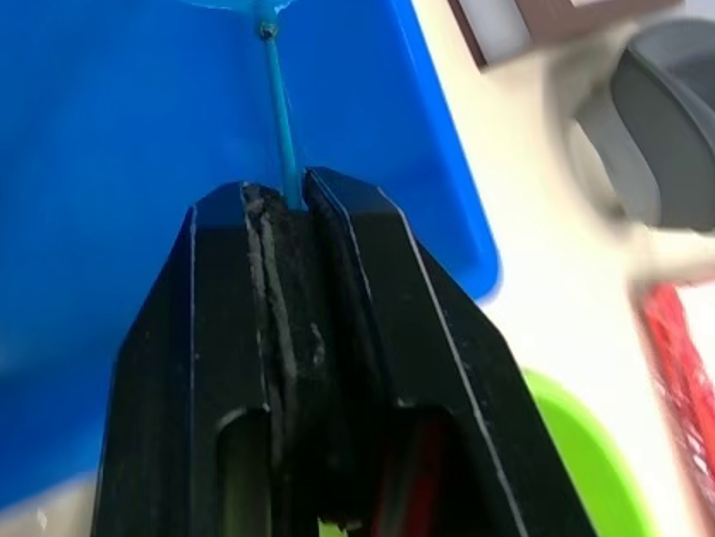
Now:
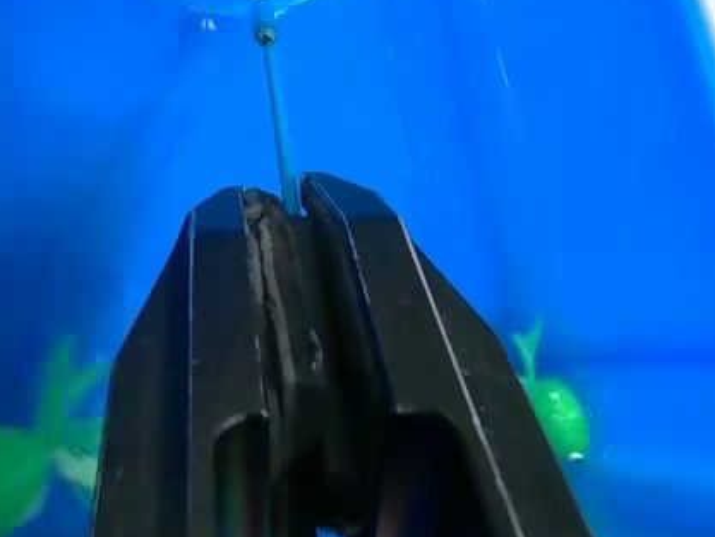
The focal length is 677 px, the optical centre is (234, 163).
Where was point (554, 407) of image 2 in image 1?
hidden
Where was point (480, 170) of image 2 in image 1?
[236, 66]
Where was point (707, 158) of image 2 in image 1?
[384, 30]
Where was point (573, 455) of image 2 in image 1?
hidden
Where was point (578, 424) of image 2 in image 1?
hidden
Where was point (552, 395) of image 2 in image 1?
hidden
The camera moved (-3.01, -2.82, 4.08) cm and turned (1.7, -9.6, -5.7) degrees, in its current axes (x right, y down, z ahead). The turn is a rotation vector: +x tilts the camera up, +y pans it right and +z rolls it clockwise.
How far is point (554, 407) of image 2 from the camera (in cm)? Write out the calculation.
Match in image 1: hidden, so can't triangulate
Depth by eye: about 17.8 cm
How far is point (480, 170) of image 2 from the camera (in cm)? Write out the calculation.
Match in image 1: (236, 66)
Lens distortion: small
With the camera's turn undone = (236, 66) rotated by (-1.7, 9.6, 5.7) degrees = (359, 91)
Parallax in x = 359 - 480 = -121 px
Pixels from centre = 359 - 234 = 125 px
Depth = (focal length * move right - pixels from centre * move ahead) / parallax = (677 * (-3.01) - 125 * 4.08) / (-121) = (-2037.77 - 510) / (-121) = -2547.77 / (-121) = 21.1 cm
